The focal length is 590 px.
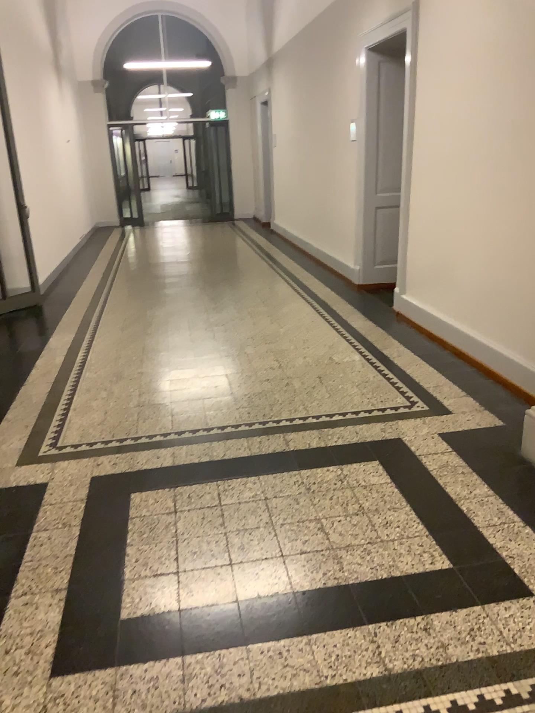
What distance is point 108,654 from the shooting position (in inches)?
73.2

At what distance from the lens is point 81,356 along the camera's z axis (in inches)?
181

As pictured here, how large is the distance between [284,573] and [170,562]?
1.45 feet

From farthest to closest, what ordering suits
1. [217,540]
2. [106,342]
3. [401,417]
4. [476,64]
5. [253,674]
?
[106,342] > [476,64] > [401,417] > [217,540] > [253,674]

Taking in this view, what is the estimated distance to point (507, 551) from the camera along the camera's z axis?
7.32 feet

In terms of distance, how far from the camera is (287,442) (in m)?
3.15

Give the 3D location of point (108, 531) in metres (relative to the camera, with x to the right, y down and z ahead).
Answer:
(-0.66, 0.76, 2.46)

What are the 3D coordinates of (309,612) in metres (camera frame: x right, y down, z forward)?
(0.14, 0.89, 2.00)

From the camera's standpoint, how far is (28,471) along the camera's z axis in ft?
9.80

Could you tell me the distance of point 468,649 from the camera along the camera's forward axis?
183 cm

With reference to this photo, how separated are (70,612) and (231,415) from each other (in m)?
1.63

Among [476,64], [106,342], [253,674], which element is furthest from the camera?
[106,342]

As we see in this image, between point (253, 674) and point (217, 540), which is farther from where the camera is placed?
point (217, 540)

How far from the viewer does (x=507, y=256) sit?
3629 mm

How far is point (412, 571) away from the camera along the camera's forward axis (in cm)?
217

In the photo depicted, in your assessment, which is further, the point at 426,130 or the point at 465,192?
the point at 426,130

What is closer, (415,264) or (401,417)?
(401,417)

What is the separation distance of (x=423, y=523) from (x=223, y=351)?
96.9 inches

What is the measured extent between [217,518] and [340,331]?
2656 millimetres

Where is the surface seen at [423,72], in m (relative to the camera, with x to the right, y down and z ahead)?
(1.19, -2.09, 4.47)

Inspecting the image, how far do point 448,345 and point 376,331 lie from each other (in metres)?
0.63

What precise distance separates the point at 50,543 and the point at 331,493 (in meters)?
1.21

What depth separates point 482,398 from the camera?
3.55 metres
